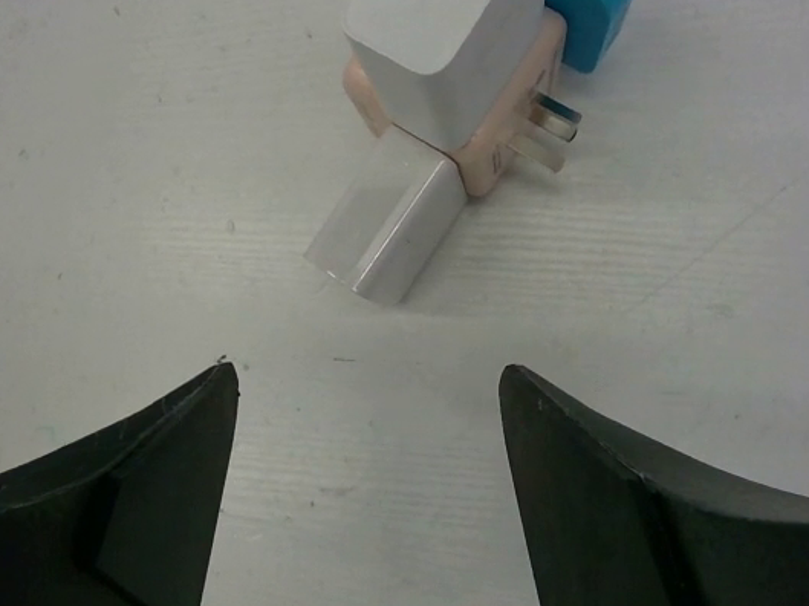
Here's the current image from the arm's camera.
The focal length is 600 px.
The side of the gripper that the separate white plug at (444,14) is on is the right.
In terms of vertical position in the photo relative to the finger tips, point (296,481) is further down.
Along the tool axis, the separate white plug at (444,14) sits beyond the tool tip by 6.1 centimeters.
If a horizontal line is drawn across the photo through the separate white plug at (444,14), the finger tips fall below it.
